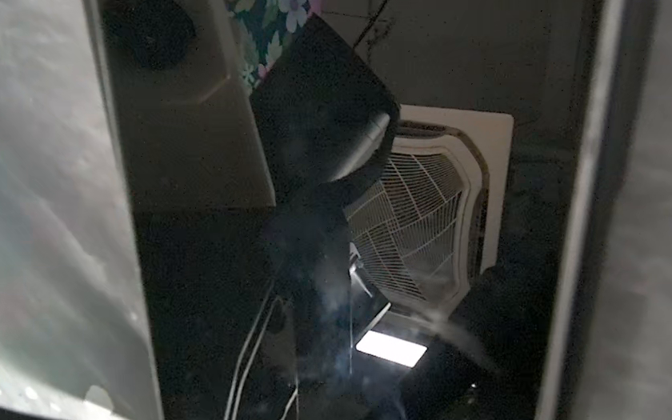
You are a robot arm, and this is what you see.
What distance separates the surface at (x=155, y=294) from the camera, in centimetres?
About 10.6 centimetres
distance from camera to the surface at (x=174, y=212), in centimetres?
About 9.9 centimetres
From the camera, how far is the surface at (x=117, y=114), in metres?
About 0.098 metres
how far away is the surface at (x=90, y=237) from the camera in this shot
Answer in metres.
About 0.123 metres
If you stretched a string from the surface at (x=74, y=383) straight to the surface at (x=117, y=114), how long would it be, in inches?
About 3.4 inches
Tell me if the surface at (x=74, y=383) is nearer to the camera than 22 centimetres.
Yes
